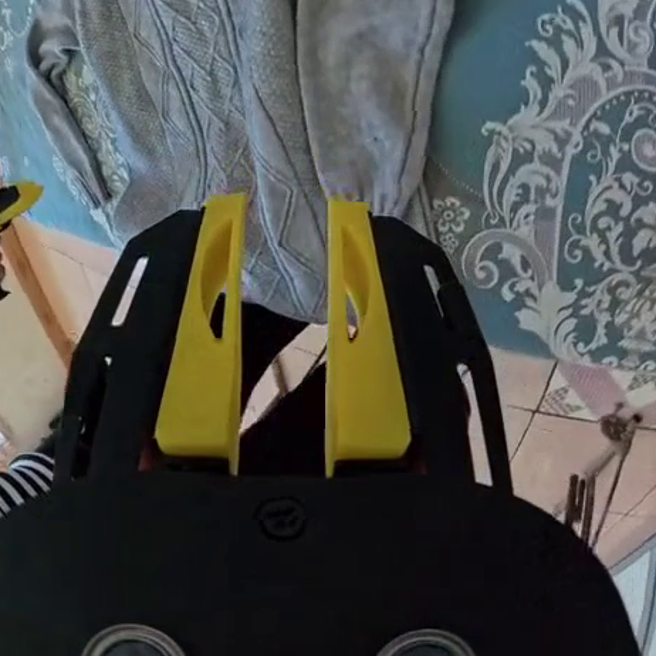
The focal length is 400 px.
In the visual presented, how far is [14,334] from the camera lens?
2892mm

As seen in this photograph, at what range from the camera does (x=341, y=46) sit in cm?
25.0

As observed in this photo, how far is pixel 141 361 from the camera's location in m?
0.072

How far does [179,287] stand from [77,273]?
285.6cm

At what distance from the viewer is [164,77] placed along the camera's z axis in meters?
0.340

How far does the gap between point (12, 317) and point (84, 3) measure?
11.546ft

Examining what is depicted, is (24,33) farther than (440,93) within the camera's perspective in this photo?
Yes

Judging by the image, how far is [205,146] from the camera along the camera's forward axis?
381 millimetres

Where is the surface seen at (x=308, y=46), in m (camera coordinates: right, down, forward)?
(-0.010, -0.211, 0.251)

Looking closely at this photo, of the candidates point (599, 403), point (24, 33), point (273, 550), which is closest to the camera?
point (273, 550)

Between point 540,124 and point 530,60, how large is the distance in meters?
0.046

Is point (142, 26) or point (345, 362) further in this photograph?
point (142, 26)

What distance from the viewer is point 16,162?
2.099ft

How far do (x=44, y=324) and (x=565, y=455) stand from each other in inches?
149.66

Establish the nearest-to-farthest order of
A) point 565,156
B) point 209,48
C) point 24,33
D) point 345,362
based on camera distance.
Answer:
point 345,362
point 565,156
point 209,48
point 24,33

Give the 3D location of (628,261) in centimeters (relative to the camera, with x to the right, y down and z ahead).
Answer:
(24.5, -3.6, 27.6)

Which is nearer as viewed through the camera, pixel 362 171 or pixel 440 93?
pixel 440 93

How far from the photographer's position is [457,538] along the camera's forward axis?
0.055m

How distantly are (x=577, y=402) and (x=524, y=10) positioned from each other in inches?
43.30

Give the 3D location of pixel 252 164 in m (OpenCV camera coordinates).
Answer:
(-0.074, -0.160, 0.366)

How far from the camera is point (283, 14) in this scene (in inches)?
9.47

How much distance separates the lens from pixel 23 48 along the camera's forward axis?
1.378 ft

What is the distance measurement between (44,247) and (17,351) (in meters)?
1.212
